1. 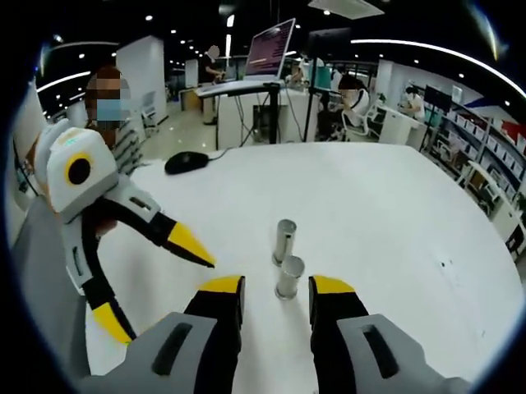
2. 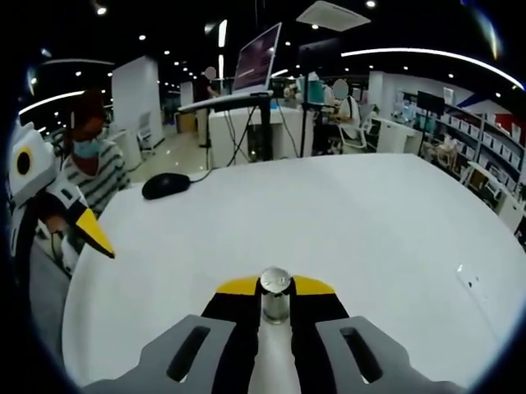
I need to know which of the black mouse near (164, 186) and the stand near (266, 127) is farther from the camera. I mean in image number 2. That's the stand.
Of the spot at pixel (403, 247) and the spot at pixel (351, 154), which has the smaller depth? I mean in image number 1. The spot at pixel (403, 247) is the nearer one.
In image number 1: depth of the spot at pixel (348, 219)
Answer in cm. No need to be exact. The camera is 27 centimetres from the spot at pixel (348, 219).
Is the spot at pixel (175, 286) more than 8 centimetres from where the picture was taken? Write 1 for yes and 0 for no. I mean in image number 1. 1
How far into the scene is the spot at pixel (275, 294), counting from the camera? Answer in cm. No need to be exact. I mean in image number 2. Depth: 10 centimetres.
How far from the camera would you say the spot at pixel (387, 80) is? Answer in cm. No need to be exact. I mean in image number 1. The camera is 367 centimetres from the spot at pixel (387, 80).
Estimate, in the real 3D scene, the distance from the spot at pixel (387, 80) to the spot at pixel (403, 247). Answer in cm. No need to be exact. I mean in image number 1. 630 centimetres
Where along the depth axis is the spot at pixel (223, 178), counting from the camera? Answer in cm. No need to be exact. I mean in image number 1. The depth is 35 centimetres.
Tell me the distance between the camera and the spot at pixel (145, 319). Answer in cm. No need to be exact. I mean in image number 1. It's about 13 centimetres away.
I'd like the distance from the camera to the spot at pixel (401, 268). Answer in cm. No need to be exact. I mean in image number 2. That's 16 centimetres.
